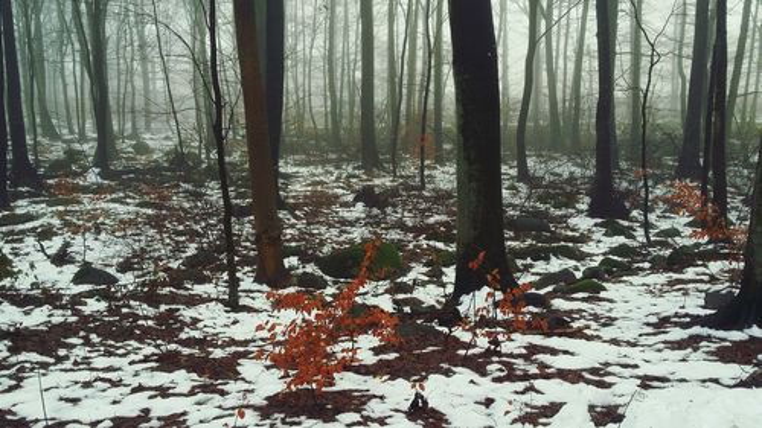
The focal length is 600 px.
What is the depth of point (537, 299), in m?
7.346
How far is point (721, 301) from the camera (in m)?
6.703
